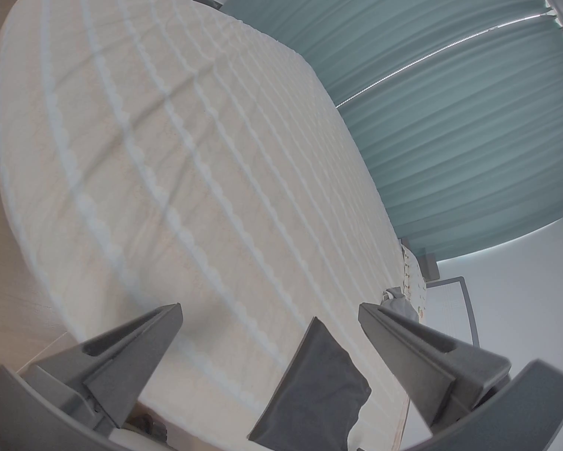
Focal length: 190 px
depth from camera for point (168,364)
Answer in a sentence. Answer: The picture puts point (168,364) at a depth of 15.0 cm.
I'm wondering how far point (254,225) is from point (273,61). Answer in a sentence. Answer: The actual distance between point (273,61) and point (254,225) is close to 67.3 cm.
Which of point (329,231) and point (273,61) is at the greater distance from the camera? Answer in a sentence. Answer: For point (329,231) versus point (273,61), the deeper object is point (273,61).
